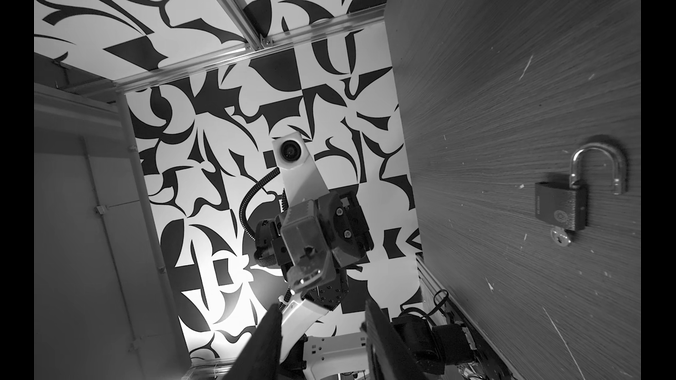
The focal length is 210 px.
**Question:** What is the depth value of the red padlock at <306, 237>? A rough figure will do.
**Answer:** About 12 cm

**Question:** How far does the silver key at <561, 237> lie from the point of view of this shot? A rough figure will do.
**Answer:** About 20 cm

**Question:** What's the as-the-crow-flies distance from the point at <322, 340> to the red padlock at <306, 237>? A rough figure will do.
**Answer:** About 44 cm

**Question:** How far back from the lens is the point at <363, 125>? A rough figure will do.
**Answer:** About 71 cm

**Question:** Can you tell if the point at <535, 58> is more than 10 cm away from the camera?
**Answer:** Yep

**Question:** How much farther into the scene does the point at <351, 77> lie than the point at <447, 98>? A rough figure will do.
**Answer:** About 34 cm

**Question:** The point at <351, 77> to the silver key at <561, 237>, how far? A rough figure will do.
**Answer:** About 65 cm

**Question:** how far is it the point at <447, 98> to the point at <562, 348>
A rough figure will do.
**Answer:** About 34 cm

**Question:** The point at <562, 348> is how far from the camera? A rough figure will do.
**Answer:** About 23 cm

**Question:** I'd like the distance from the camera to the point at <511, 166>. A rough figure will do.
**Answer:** About 25 cm

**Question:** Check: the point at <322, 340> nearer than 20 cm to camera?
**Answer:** Nope

